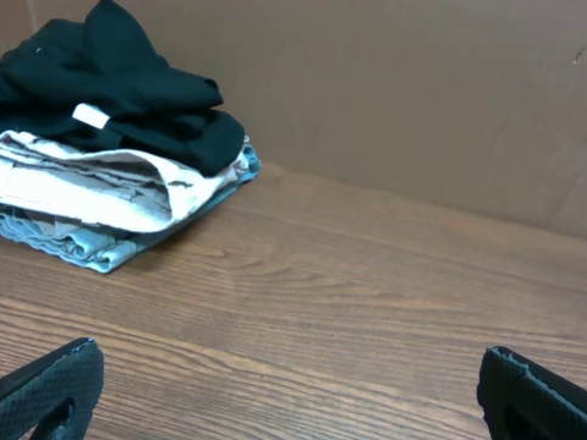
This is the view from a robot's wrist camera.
Which one, up or down in the camera frame, makes the tool point straight at the black garment at pixel <89, 61>?
Up

For alignment with the black garment at pixel <89, 61>, would you move the gripper left or right?
Left

How far ahead of your fingertips is the black garment at pixel <89, 61>, counting only the way the gripper faces? Round it. Don't use digits.
Thirteen inches

